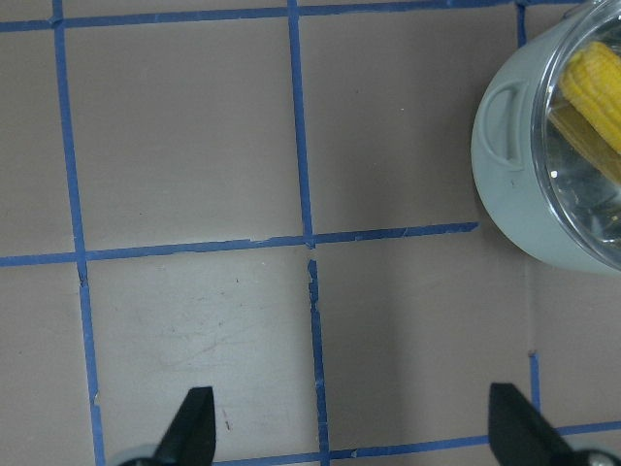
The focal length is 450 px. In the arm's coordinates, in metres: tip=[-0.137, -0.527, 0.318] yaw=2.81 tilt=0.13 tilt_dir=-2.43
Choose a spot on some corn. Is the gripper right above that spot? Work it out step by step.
Corn: at (589, 83)
Where the gripper would land: (308, 287)
Error right in the picture ~ 0.245 m
Error up in the picture ~ 0.184 m
Picture right, in the arm's axes = (cos(yaw), sin(yaw)) = (cos(2.81), sin(2.81)) = (-0.946, 0.326)
Picture up, in the arm's axes = (-sin(yaw), cos(yaw)) = (-0.326, -0.946)
Move = error right * picture right + error up * picture up = 0.245 * (-0.946, 0.326) + 0.184 * (-0.326, -0.946) = (-0.292, -0.094) m
New position = tip + move = (-0.137, -0.527) + (-0.292, -0.094) = (-0.429, -0.621) m
Distance to move = sqrt((-0.292)**2 + (-0.094)**2) = 0.307 m
Lined up (within 0.02 m)? 0.307 >= 0.02, so no
